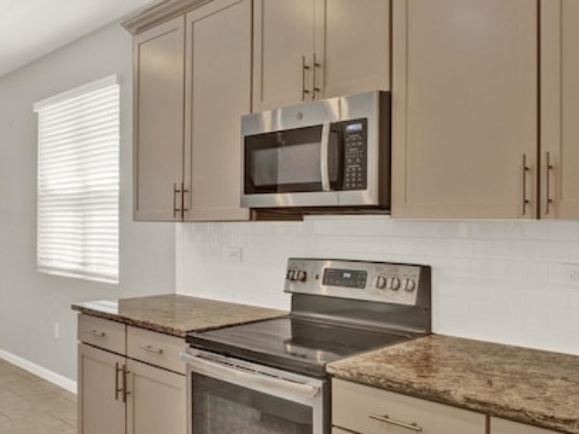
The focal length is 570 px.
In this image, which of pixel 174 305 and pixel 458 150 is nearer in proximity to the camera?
pixel 458 150

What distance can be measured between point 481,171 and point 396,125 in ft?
1.23

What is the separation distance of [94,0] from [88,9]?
0.58 feet

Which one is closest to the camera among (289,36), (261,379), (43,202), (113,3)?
(261,379)

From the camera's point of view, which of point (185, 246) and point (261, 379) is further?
point (185, 246)

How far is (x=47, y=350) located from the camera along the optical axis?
4918 mm

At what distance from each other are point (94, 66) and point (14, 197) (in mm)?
1873

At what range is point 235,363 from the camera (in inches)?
82.8

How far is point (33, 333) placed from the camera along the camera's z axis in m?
5.15

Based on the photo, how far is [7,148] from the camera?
560 cm

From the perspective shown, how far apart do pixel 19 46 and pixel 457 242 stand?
13.0ft

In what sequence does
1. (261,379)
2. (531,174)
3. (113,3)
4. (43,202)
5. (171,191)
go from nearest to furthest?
(531,174) < (261,379) < (171,191) < (113,3) < (43,202)

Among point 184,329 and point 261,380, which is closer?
point 261,380

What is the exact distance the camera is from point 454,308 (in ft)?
6.93

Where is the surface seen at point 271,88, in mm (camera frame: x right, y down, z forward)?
(-74, -538, 2426)

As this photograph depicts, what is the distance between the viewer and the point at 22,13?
390cm

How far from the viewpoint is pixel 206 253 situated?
3.26 m

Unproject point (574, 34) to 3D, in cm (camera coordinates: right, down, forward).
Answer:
(77, -50, 149)

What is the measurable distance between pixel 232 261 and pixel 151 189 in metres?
0.57

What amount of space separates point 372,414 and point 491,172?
795 mm

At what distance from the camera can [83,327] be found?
3.01 metres

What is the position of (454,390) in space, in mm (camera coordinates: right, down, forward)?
(427, 450, 1448)

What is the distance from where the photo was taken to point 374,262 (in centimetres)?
235
